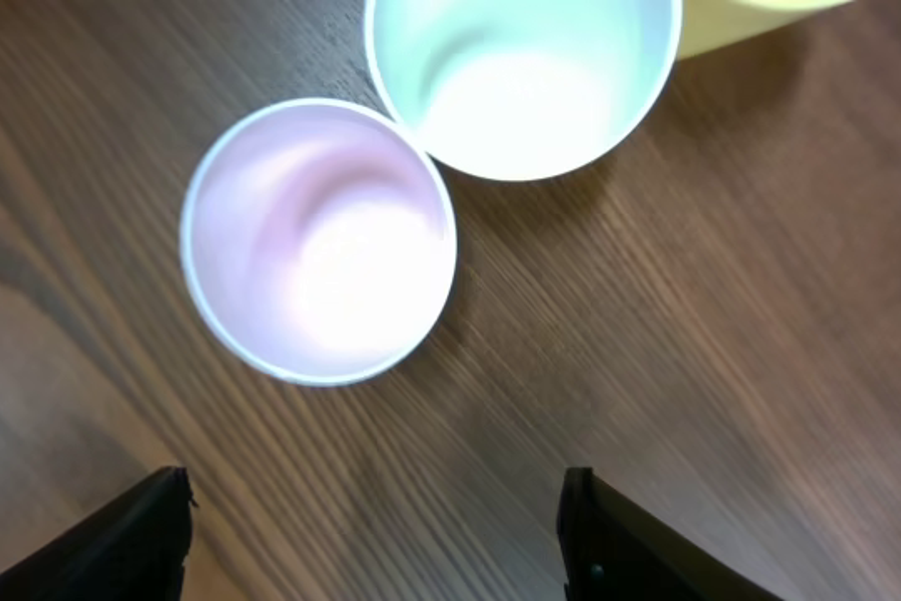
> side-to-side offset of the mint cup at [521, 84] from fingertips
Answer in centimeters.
right: 5.7
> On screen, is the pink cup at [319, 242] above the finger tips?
yes
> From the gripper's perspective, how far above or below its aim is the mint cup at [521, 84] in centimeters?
up: 5.5
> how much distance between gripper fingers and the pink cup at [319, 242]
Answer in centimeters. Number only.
15.1
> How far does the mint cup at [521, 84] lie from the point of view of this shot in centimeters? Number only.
21.3
